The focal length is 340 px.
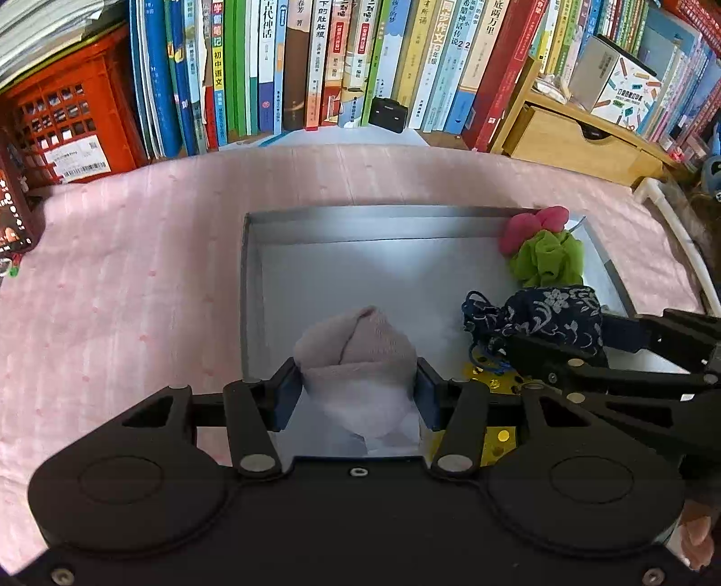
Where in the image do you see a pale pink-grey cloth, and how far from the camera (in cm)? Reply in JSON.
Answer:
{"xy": [356, 355], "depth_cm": 12.3}

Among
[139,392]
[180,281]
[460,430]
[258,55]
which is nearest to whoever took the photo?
[460,430]

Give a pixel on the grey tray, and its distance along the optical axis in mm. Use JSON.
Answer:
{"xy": [361, 213], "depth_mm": 219}

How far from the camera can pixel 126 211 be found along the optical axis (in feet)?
0.72

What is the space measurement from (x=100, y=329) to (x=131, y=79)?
198 millimetres

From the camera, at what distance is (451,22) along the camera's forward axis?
238 millimetres

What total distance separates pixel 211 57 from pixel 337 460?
28.6 centimetres

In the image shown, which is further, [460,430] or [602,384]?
[602,384]

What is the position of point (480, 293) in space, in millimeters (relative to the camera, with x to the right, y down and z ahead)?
(84, 7, 223)

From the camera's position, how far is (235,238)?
0.22 meters

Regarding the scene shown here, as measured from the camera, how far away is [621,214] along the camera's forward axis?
337 mm

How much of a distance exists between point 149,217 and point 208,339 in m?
0.12

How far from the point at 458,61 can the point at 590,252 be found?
0.23m

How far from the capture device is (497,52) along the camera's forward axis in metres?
0.26

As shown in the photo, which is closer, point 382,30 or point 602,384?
point 602,384

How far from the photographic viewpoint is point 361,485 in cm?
5.4

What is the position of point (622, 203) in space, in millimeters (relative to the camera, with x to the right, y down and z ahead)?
(370, -113, 354)

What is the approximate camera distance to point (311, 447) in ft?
0.52

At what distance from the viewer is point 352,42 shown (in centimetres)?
24.6
